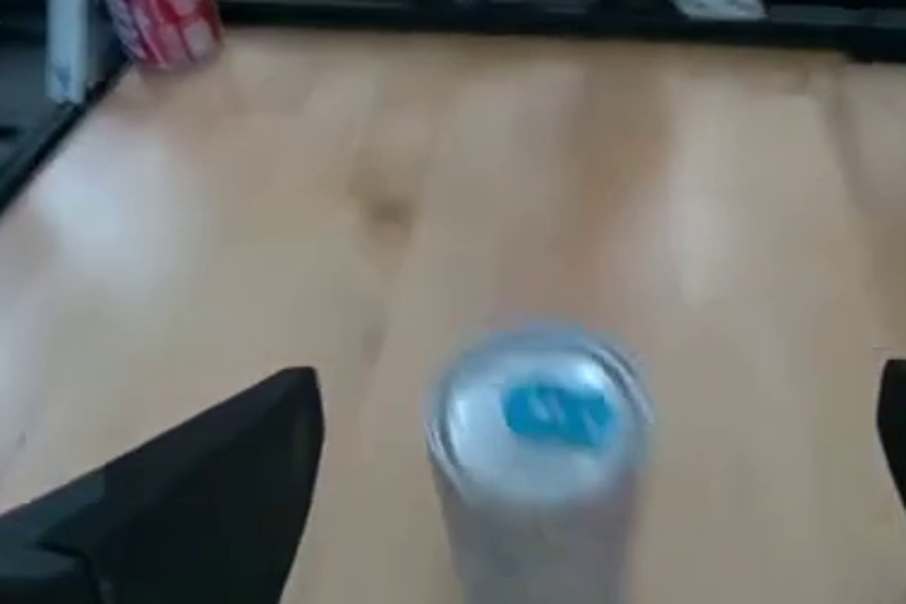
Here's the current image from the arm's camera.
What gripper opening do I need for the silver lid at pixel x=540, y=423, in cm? 4.9 cm or so.
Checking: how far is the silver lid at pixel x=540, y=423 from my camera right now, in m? I'd estimate 0.176 m.
